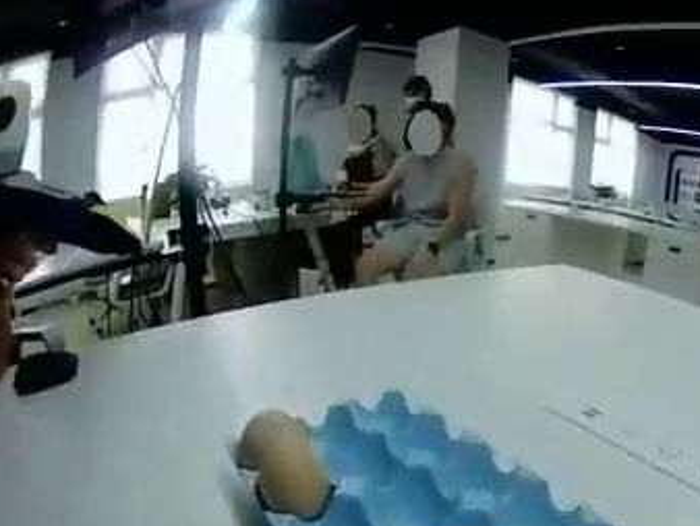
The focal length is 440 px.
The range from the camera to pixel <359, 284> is 2.3 metres.
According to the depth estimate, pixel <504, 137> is 4.5 metres from the camera.
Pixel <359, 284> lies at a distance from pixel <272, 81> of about 3.3 metres.
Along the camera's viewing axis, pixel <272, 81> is 4.6 metres out.
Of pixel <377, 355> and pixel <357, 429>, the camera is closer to pixel <357, 429>.
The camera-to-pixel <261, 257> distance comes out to 2.3 metres.
